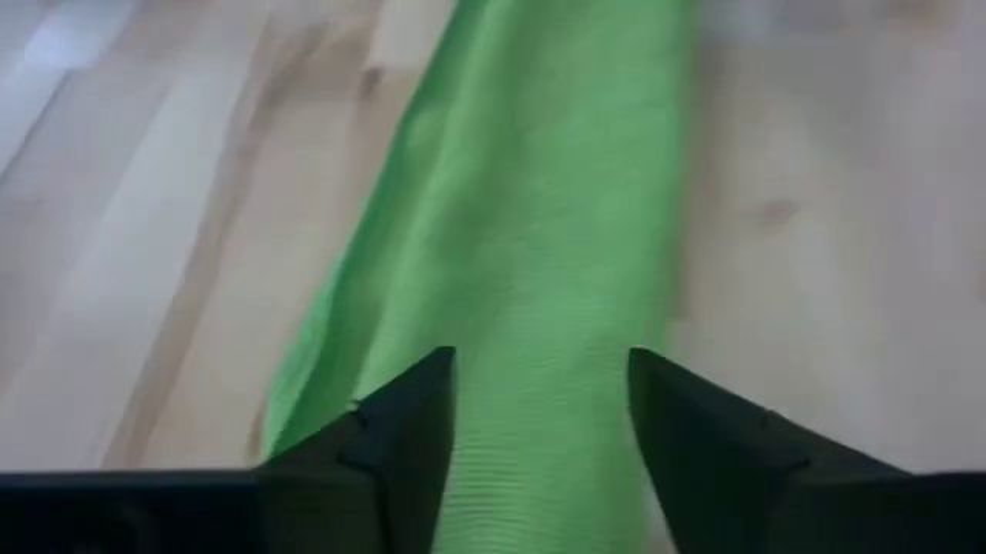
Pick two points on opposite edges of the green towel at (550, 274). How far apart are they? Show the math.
True size ~ 10.9 cm
Edges: (348, 250), (673, 289)
Size in pixels = sqrt((673 - 348)**2 + (289 - 250)**2) = 327 px
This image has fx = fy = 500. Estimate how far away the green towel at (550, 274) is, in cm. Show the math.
Distance = focal length * true size / size in pixels = 500 * 10.9 / 327 = 16.7 cm
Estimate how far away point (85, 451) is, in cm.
15.2
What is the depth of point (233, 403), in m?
0.155
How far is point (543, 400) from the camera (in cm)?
13.9
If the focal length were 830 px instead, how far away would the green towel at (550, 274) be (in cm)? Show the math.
Distance = focal length * true size / size in pixels = 830 * 10.9 / 327 = 27.7 cm
